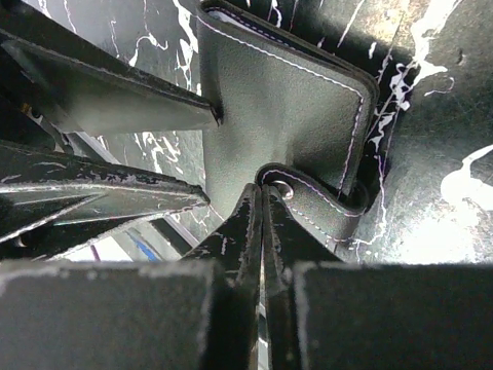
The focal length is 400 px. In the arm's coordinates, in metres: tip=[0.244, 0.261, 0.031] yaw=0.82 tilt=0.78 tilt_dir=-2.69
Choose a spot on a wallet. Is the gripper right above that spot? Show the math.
Wallet: pixel (293, 106)
Going straight down, the gripper lands at: (305, 164)
Offset right in the image ≈ 0.004 m
Offset up in the image ≈ 0.034 m
Image right, in the arm's axes = (cos(yaw), sin(yaw)) = (cos(0.82), sin(0.82)) = (0.682, 0.731)
Image up, in the arm's axes = (-sin(yaw), cos(yaw)) = (-0.731, 0.682)
Move = offset right · image right + offset up · image up = 0.004 · (0.682, 0.731) + 0.034 · (-0.731, 0.682) = (-0.022, 0.026) m
Goal = tip + move = (0.244, 0.261) + (-0.022, 0.026) = (0.222, 0.287) m
Distance to move = √((-0.022)² + 0.026²) = 0.034 m
Lined up (within 0.02 m)? 0.034 ≥ 0.02, so no
